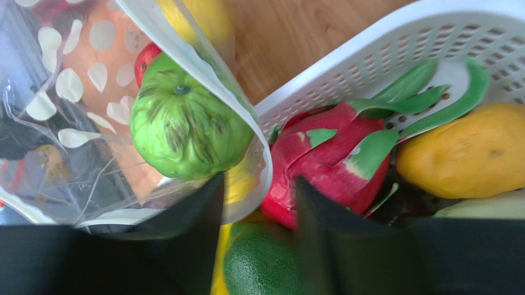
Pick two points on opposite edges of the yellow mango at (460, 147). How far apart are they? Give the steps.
Physical size ≈ 5.2 cm
Endpoints: (460, 118), (460, 198)
Size in the image = 198 − 118 = 80 px
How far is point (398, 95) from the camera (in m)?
0.223
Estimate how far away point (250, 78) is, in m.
0.303
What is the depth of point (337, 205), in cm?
9.5
